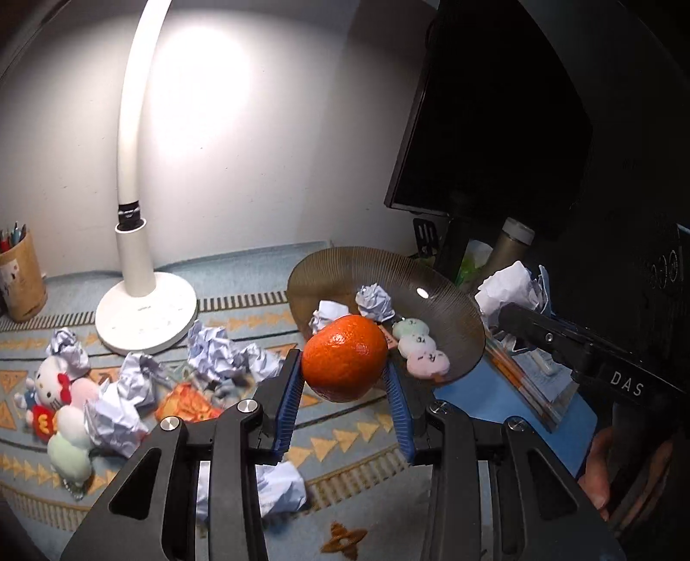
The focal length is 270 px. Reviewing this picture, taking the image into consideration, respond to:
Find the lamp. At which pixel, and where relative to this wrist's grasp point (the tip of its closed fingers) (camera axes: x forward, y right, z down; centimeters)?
(144,308), offset (14.7, -25.9, -0.8)

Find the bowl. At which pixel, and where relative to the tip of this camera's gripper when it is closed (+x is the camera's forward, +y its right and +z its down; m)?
[468,332], offset (0.202, 0.174, 0.026)

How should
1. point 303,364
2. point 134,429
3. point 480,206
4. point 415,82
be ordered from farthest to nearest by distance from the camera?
1. point 480,206
2. point 415,82
3. point 134,429
4. point 303,364

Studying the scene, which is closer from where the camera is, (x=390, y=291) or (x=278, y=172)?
(x=278, y=172)

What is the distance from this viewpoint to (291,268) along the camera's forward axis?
17.79 inches

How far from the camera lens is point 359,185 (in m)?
0.45

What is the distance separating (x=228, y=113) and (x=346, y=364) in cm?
36.0

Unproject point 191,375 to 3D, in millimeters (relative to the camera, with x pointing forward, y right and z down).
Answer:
(231, -155, 89)

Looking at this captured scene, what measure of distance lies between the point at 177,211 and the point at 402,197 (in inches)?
13.20

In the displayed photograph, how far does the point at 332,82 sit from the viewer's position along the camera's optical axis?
1.022 feet

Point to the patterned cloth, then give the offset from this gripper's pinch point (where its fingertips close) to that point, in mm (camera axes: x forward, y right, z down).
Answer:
(353, 436), offset (110, 12, 116)

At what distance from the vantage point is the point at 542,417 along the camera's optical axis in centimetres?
28.3

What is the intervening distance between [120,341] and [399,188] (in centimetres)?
41.9

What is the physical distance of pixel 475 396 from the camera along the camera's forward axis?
31.3 centimetres

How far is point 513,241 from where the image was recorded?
0.43m

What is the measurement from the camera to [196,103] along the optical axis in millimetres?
250

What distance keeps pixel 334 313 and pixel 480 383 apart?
0.801 feet

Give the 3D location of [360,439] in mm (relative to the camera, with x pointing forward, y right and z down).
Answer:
(239, 19, 154)

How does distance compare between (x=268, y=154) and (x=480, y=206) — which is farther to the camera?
(x=480, y=206)

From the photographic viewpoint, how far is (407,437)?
0.07 metres

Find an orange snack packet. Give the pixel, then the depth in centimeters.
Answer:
(189, 403), 19.4 centimeters
